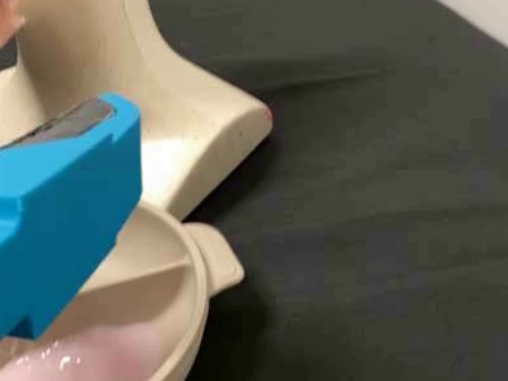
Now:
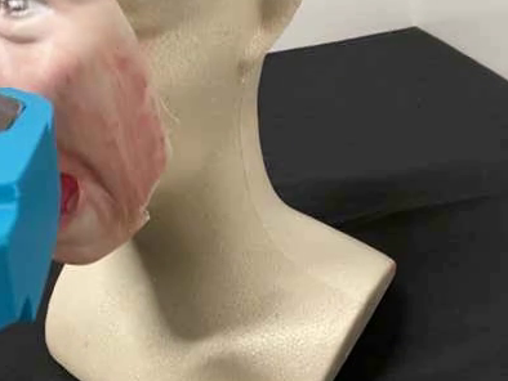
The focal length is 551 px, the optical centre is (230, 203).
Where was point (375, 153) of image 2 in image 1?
[286, 42]
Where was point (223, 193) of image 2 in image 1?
[101, 15]
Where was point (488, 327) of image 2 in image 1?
[340, 165]
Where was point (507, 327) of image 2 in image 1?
[356, 165]
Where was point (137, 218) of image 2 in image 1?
[9, 14]
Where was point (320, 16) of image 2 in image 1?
out of view
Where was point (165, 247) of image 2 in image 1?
[50, 67]
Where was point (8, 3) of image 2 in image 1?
out of view
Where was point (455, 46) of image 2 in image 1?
out of view
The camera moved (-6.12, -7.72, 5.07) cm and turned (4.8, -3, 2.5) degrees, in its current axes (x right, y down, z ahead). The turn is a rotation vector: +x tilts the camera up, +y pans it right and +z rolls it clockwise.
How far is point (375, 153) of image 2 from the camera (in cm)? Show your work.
Match in image 1: (286, 42)
Lens distortion: small
Without the rotation = (286, 42) rotated by (-4.8, 3, -2.5) degrees = (308, 87)
Parallax in x = 308 - 375 = -67 px
Pixels from centre = 308 - 230 = 78 px
Depth = (focal length · move right - pixels from centre · move ahead) / parallax = (551 · (-6.12) - 78 · 5.07) / (-67) = (-3372.12 - 395.46) / (-67) = -3767.58 / (-67) = 56.2 cm
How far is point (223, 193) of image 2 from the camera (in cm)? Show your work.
Match in image 1: (101, 15)
Lens distortion: small
Without the rotation = (101, 15) rotated by (-4.8, 3, -2.5) degrees = (127, 72)
Parallax in y = 72 - 193 = -121 px
Pixels from centre = 72 - 203 = -131 px
Depth = (focal length · move down - pixels from centre · move ahead) / parallax = (551 · (-7.72) - (-131) · 5.07) / (-121) = (-4253.72 - (-664.17)) / (-121) = -3589.55 / (-121) = 29.7 cm
